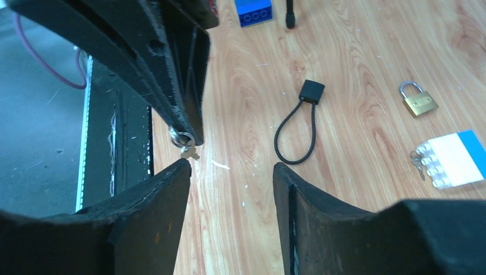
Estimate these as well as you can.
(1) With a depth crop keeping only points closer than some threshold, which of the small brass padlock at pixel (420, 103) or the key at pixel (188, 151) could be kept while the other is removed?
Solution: the key
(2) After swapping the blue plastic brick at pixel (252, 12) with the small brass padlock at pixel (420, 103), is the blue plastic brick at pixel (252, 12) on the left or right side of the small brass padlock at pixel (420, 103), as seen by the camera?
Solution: right
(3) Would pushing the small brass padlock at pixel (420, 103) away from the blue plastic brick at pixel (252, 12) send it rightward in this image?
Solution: yes
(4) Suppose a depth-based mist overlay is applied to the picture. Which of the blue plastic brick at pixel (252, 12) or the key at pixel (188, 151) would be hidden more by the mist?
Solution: the blue plastic brick
